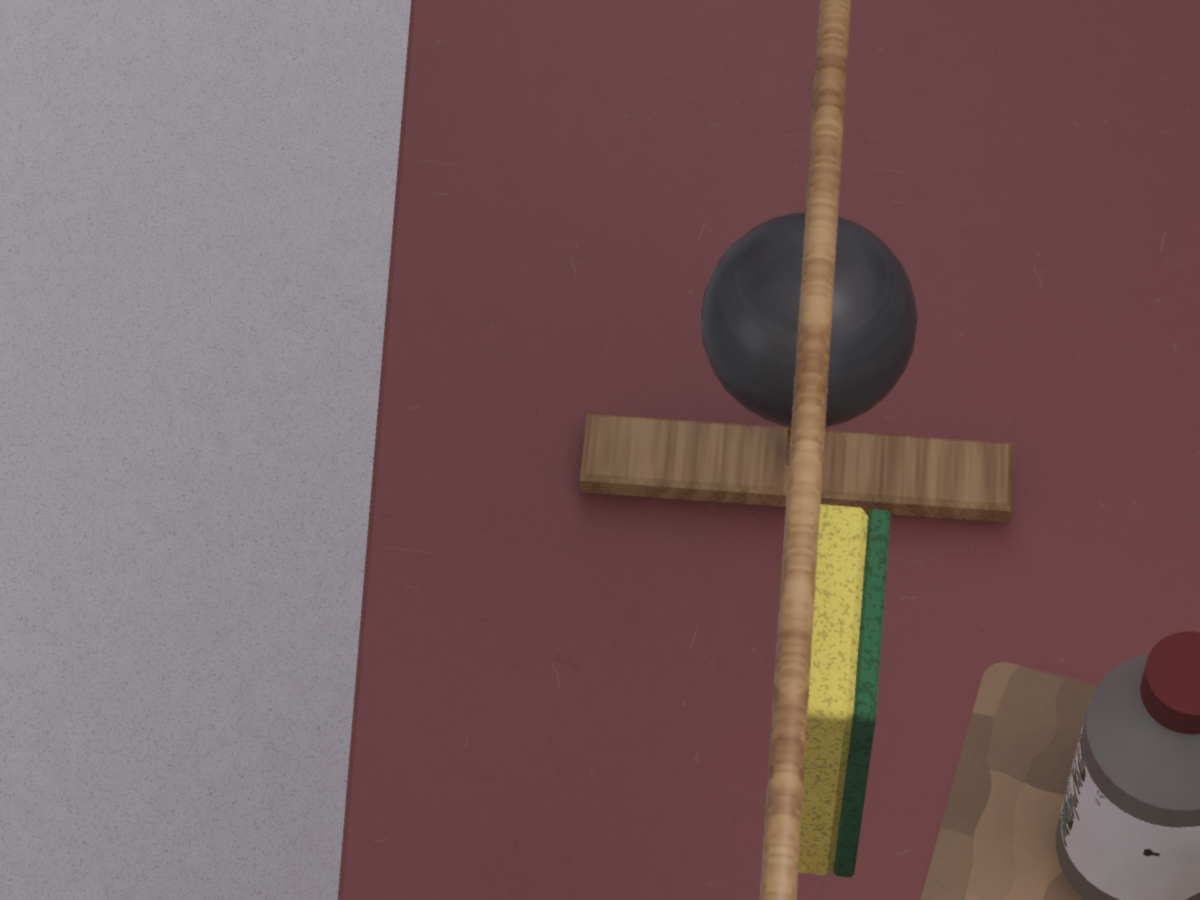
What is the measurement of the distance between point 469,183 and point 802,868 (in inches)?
17.05

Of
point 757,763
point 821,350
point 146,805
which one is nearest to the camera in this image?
point 821,350

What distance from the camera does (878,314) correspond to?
0.936 m

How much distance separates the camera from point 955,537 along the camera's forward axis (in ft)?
3.794

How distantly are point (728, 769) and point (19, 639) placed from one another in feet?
3.295

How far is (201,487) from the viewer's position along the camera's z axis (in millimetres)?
2079

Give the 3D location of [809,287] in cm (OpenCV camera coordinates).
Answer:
(5.9, -4.5, 87.2)

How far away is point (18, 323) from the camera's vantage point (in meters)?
2.153

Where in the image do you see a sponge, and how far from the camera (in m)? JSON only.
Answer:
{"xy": [842, 684], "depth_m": 0.821}

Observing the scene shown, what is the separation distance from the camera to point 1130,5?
1.296 metres

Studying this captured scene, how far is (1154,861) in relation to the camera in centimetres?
103.0

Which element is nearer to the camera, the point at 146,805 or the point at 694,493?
the point at 694,493

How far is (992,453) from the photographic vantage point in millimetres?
1161

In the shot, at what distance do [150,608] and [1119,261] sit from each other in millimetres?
961

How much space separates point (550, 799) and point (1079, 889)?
0.186 meters

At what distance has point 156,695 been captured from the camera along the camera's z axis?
1.994 m

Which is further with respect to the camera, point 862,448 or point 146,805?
point 146,805

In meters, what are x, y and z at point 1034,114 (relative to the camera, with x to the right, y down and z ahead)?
(0.176, -0.136, 1.265)
